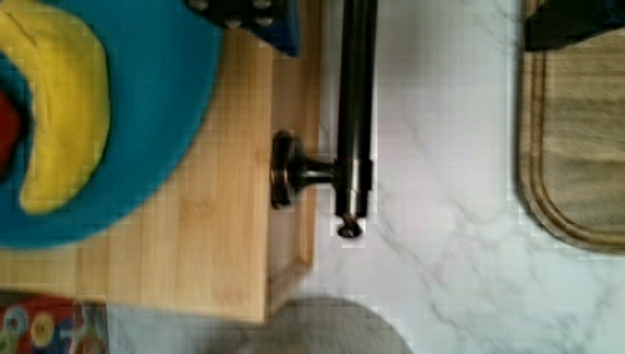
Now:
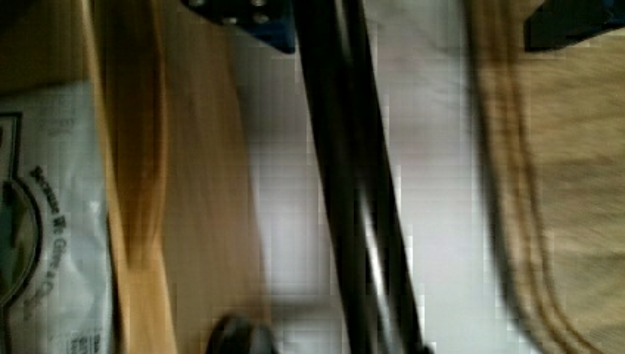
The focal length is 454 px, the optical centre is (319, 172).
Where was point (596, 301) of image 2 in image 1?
[566, 184]
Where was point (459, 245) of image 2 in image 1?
[490, 143]
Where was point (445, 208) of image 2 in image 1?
[486, 119]
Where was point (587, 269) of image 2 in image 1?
[565, 164]
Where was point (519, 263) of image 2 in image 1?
[525, 153]
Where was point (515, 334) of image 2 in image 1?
[514, 201]
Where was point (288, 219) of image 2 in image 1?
[386, 112]
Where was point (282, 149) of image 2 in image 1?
[390, 68]
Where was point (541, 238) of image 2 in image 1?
[541, 142]
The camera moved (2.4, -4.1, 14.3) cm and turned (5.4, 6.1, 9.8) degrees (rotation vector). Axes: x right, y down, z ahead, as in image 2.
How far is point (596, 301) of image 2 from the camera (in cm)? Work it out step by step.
Match in image 1: (566, 184)
Lens distortion: small
With the camera's turn undone = (566, 184) rotated by (-5.4, -6.1, -9.8) degrees = (509, 189)
Disparity in y = 189 - 301 = -112 px
Pixels from centre = 189 - 172 = 17 px
Depth = (focal length · move down - pixels from centre · move ahead) / disparity = (454 · (-4.1) - 17 · 14.3) / (-112) = (-1861.4 - 243.1) / (-112) = -2104.5 / (-112) = 18.8 cm
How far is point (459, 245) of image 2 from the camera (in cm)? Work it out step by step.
Match in image 1: (490, 143)
Lens distortion: small
With the camera's turn undone = (490, 143) rotated by (-5.4, -6.1, -9.8) degrees = (433, 162)
Disparity in y = 162 - 245 = -83 px
Pixels from centre = 162 - 172 = -10 px
Depth = (focal length · move down - pixels from centre · move ahead) / disparity = (454 · (-4.1) - (-10) · 14.3) / (-83) = (-1861.4 - (-143)) / (-83) = -1718.4 / (-83) = 20.7 cm
